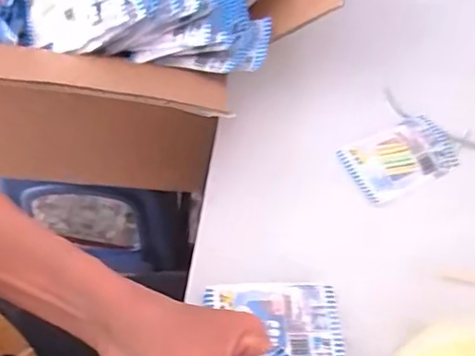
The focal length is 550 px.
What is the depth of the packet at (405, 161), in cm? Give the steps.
Endpoints: (353, 181), (448, 134)
True span ≈ 10.3 cm
Span in pixels = √((448 − 353)² + (181 − 134)²) = 106 px
Distance = focal length × true span / span in pixels = 550 × 10.3 / 106 = 53.4 cm
